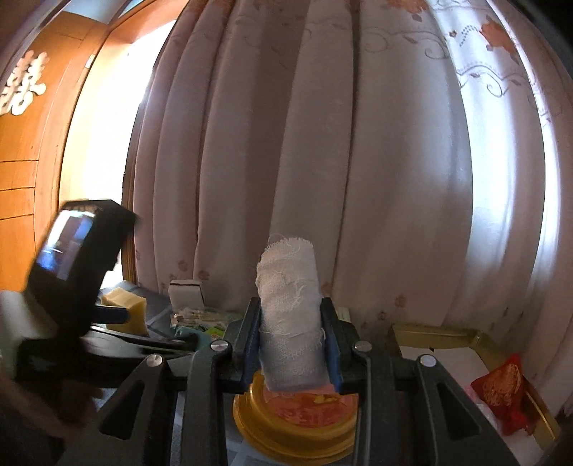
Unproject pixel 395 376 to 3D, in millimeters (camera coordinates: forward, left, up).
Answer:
(65, -39, -48)

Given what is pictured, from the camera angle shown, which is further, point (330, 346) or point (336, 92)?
point (336, 92)

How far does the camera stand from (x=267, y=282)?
115 millimetres

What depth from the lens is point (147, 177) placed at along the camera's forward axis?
297 millimetres

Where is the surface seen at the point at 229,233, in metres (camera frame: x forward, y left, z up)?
(0.301, 0.083, 0.018)

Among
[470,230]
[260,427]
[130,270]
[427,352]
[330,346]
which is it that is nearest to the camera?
[330,346]

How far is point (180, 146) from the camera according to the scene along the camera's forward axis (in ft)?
0.931

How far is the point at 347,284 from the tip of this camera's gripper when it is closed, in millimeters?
204

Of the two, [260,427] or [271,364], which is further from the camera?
[260,427]

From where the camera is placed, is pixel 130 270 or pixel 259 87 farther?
pixel 130 270

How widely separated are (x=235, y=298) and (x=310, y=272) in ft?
0.838

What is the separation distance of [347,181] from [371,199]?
40mm

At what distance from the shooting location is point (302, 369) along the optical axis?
0.285 feet

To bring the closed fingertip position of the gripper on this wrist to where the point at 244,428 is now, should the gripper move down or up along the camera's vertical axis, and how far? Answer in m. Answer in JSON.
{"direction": "down", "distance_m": 0.099}

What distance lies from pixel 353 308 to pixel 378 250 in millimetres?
96

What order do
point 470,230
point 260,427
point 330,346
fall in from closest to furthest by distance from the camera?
point 330,346
point 260,427
point 470,230

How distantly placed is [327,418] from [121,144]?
65.7 cm

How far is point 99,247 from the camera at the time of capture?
0.080 meters

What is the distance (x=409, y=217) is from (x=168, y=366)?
29.4 cm

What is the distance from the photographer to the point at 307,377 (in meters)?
0.086

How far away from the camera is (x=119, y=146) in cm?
39.8

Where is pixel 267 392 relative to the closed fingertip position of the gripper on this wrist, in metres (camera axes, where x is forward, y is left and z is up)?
(0.020, 0.019, -0.080)

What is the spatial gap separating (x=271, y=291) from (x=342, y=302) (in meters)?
0.239

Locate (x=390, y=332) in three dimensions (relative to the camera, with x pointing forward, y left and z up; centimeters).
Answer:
(27.1, -14.3, -12.1)

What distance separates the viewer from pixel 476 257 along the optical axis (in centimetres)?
24.3

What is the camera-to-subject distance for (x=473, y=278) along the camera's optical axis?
25.0 centimetres

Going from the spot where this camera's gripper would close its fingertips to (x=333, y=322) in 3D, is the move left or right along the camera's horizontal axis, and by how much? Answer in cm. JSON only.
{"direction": "right", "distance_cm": 1.9}
